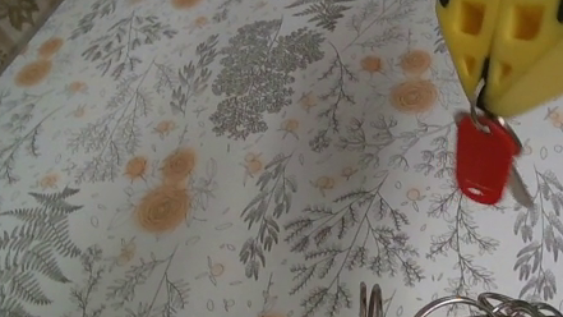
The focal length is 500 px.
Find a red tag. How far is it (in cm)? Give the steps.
Position in the image: (485, 155)
Edges: (457, 150), (510, 170)
Apparent span = sqrt((510 - 457)^2 + (170 - 150)^2) = 57 px
Real span ≈ 1.9 cm
Depth = focal length * real span / apparent span = 500 * 1.9 / 57 = 16.7 cm
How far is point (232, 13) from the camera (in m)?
0.523
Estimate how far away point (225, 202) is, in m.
0.381
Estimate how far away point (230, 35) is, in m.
0.502
